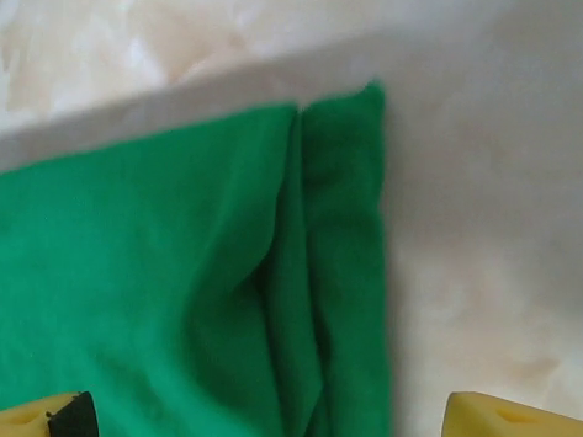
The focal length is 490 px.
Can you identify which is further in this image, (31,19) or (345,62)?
(31,19)

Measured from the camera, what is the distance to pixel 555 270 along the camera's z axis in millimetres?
119

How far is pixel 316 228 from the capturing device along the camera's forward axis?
0.434 ft

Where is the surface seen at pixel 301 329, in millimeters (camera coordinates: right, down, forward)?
(2, 29, 126)

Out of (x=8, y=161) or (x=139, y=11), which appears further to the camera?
(x=8, y=161)

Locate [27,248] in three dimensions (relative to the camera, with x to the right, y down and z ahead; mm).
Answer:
(-85, 10, 151)

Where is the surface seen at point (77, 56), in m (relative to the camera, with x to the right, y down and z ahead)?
(-0.086, -0.065, 0.191)

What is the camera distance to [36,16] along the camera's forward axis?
203 mm

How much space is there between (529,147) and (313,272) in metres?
0.062

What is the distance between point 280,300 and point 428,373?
0.044 metres

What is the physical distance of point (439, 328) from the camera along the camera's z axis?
0.424ft

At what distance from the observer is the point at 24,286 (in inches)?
6.09

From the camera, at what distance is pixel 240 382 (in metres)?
0.119

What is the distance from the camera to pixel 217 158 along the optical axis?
126 millimetres

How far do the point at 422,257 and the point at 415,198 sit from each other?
0.016 m

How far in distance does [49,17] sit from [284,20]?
112 mm

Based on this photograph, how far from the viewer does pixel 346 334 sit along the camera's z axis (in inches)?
5.08

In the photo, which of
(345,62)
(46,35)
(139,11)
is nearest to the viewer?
(345,62)

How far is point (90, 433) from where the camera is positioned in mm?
90

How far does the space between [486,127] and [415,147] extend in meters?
0.018

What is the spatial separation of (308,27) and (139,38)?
0.223ft

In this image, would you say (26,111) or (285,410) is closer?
(285,410)

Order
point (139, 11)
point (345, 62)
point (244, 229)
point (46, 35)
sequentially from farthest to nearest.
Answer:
point (46, 35) → point (139, 11) → point (345, 62) → point (244, 229)
